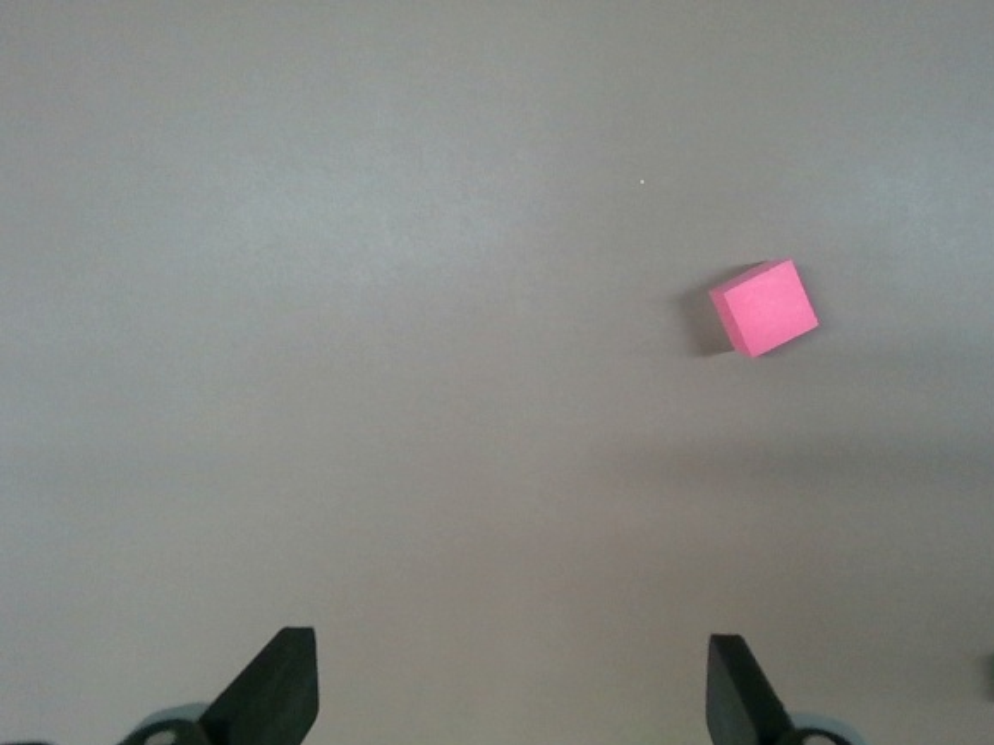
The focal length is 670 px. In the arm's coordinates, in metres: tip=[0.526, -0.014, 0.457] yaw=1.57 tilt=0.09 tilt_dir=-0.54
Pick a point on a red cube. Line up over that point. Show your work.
Red cube: at (768, 308)
Where the gripper would land: (567, 402)
Error right in the picture ≈ 0.165 m
Error up in the picture ≈ 0.083 m
Picture right, in the arm's axes = (cos(yaw), sin(yaw)) = (cos(1.57), sin(1.57)) = (0.001, 1.000)
Picture up, in the arm's axes = (-sin(yaw), cos(yaw)) = (-1.000, 0.001)
Move = error right × picture right + error up × picture up = 0.165 × (0.001, 1.000) + 0.083 × (-1.000, 0.001) = (-0.083, 0.165) m
New position = tip + move = (0.526, -0.014) + (-0.083, 0.165) = (0.443, 0.151) m
Distance to move = √((-0.083)² + 0.165²) = 0.185 m
Lined up before the move (within 0.02 m)? 0.185 ≥ 0.02, so no
